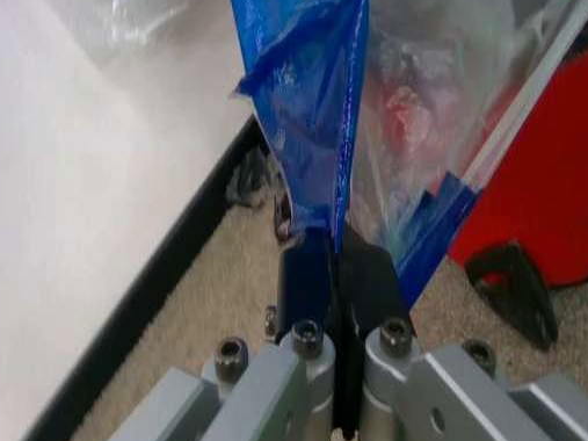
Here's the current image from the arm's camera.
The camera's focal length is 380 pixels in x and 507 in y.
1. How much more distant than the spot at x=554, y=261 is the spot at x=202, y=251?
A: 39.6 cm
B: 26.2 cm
B: 26.2 cm
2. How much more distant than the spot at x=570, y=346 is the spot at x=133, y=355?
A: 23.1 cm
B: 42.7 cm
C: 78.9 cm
A: 23.1 cm
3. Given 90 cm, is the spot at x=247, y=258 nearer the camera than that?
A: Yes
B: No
A: Yes
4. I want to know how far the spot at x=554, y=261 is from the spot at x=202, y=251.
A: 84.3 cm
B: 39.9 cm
B: 39.9 cm
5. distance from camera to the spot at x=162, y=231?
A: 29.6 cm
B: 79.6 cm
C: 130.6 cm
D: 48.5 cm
D: 48.5 cm
